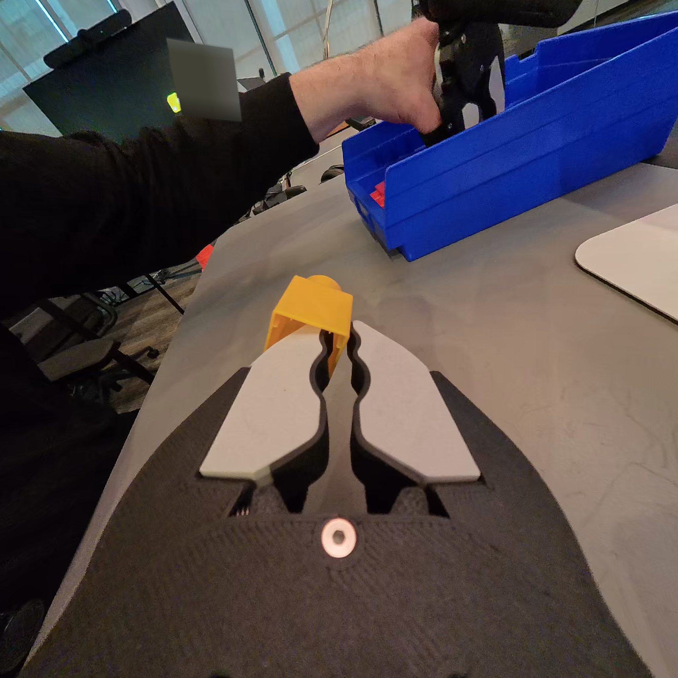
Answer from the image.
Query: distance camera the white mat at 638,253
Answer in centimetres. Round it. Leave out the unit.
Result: 21
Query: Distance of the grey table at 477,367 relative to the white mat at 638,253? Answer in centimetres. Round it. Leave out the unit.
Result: 15
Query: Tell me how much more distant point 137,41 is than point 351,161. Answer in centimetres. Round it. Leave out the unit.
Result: 222
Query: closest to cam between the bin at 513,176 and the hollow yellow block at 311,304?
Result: hollow yellow block
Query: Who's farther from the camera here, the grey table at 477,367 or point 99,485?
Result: point 99,485
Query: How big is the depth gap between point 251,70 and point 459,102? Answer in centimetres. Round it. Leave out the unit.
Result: 356
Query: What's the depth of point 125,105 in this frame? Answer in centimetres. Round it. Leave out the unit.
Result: 287
